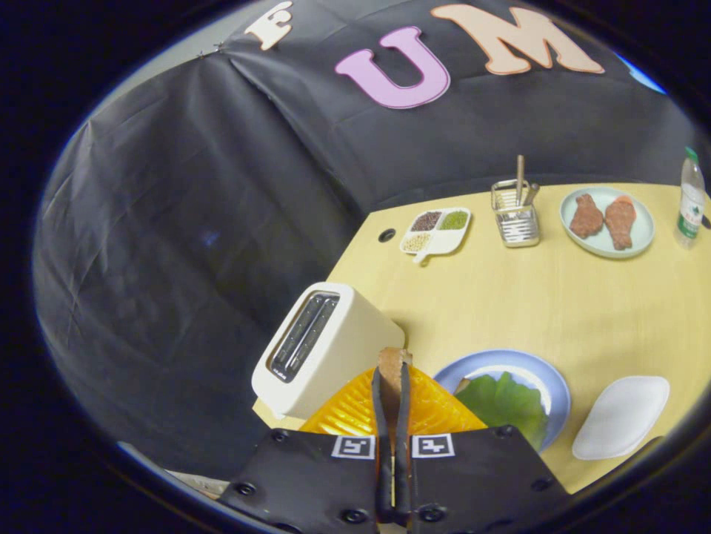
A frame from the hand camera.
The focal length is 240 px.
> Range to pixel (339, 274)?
0.68 m
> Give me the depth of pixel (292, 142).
0.81 m
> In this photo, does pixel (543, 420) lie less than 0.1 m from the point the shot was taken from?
no
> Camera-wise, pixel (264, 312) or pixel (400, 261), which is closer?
pixel (400, 261)
